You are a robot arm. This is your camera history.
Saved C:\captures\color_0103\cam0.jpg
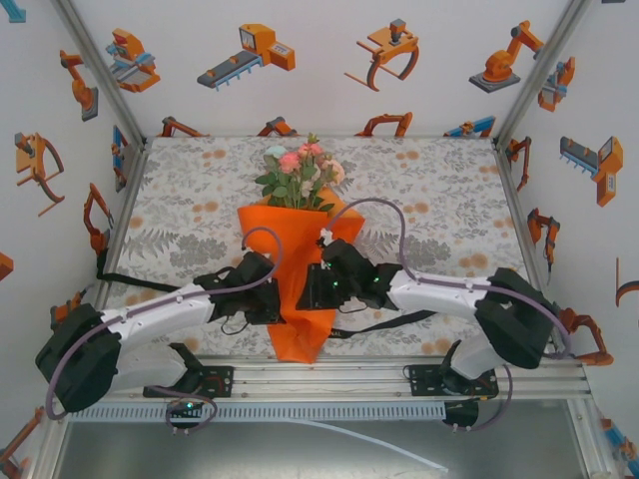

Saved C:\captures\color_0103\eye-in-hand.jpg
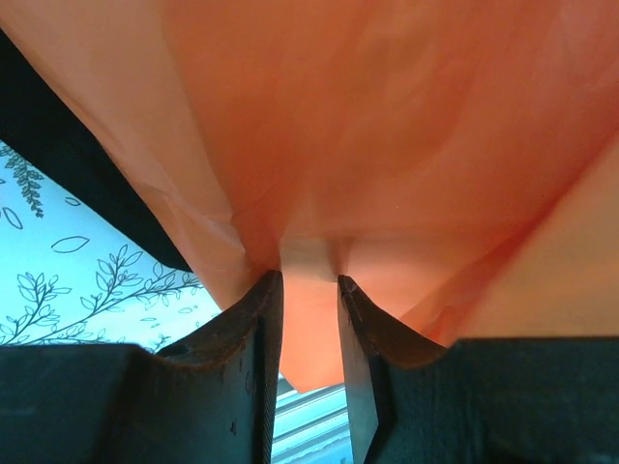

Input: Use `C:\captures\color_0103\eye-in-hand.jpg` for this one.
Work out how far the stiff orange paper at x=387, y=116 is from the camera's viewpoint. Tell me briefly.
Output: That's 0.128 m.
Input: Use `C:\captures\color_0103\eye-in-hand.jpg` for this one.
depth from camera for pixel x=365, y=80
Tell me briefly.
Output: 0.121 m from the camera.
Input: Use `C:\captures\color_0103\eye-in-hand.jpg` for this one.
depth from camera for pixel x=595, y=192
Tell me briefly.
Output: About 0.168 m.
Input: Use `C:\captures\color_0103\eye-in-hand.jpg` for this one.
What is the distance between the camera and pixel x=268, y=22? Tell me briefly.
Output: About 0.104 m from the camera.
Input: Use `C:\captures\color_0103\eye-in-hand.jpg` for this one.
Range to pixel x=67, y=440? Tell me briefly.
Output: Looks like 0.029 m.
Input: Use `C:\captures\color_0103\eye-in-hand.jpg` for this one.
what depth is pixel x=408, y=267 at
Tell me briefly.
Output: 0.168 m, roughly.
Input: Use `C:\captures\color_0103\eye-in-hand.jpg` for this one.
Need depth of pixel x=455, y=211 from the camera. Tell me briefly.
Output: About 0.157 m.
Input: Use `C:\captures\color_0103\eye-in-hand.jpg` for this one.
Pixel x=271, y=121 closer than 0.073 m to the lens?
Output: no
